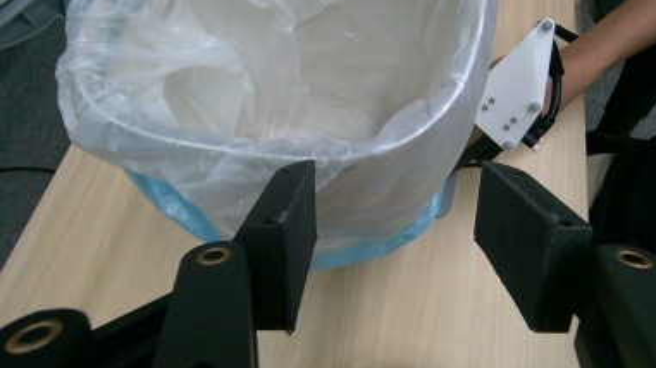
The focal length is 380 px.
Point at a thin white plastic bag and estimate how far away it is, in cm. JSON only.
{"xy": [250, 66], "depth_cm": 31.8}
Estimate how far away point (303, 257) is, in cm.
8.9
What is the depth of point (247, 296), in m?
0.059
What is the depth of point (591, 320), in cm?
6.9
